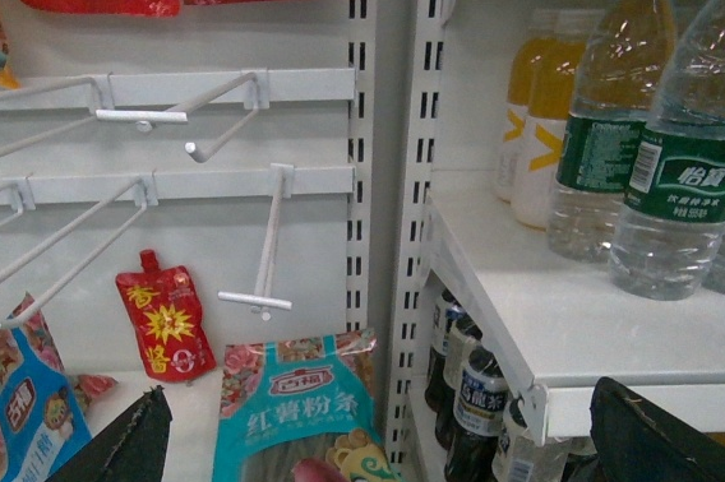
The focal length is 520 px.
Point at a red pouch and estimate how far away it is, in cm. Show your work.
Pixel: (161, 302)
Edge pixels: (134, 326), (199, 304)
Apparent size = √((199 - 134)² + (326 - 304)²) = 69 px
Actual size ≈ 8.5 cm
Distance = focal length × actual size / apparent size = 520 × 8.5 / 69 = 64.1 cm
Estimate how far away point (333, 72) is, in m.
0.499
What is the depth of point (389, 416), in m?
0.757
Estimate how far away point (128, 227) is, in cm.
58.5
